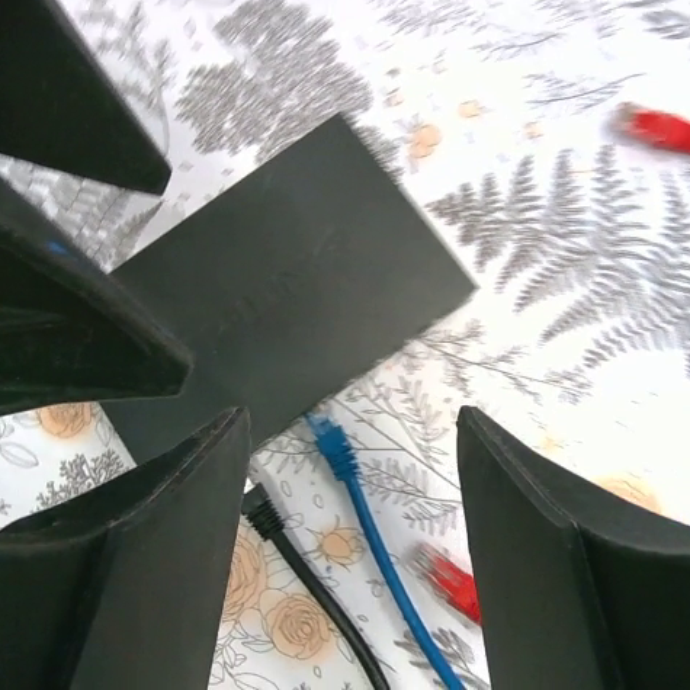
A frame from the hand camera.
what depth is the red plug seen at column 446, row 577 at
I need it in centimetres. 23.8 centimeters
How far sideways must you move the gripper to be aligned with the red plug seen at column 446, row 577, in centimetres? 3.9 centimeters to the right
